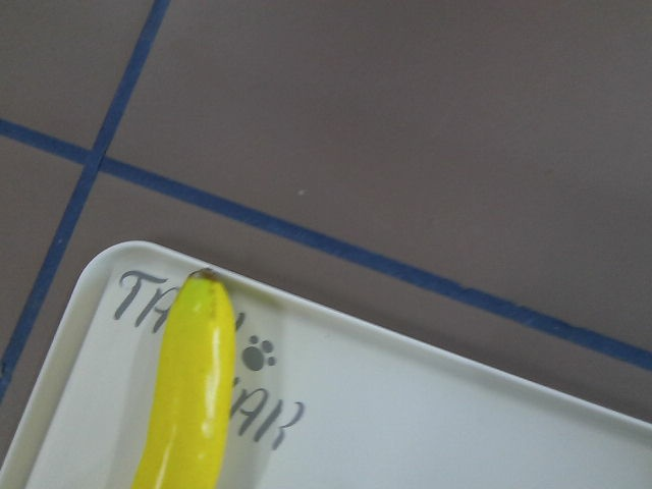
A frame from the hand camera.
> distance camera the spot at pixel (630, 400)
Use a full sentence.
The camera sees the spot at pixel (630, 400) at a depth of 26.0 cm.
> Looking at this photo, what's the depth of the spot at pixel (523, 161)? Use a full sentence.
The photo places the spot at pixel (523, 161) at a depth of 27.7 cm.
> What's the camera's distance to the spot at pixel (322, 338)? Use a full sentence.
The spot at pixel (322, 338) sits 27.0 cm from the camera.
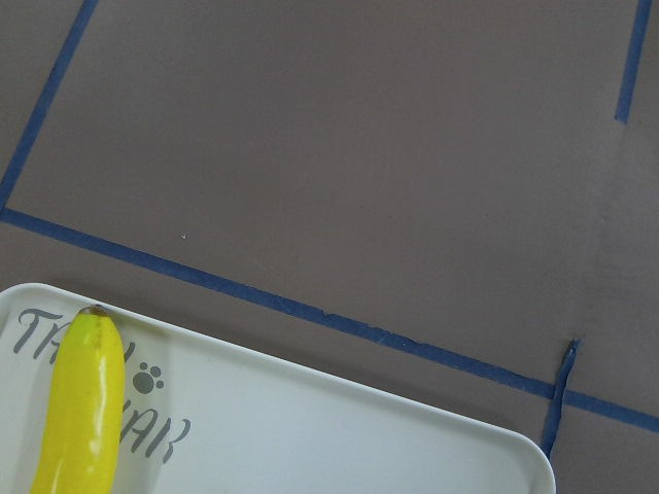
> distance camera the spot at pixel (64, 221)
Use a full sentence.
The camera sees the spot at pixel (64, 221) at a depth of 32.7 cm.
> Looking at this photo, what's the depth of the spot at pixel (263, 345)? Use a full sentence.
The photo places the spot at pixel (263, 345) at a depth of 31.9 cm.
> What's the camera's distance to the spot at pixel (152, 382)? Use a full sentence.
The spot at pixel (152, 382) sits 31.0 cm from the camera.
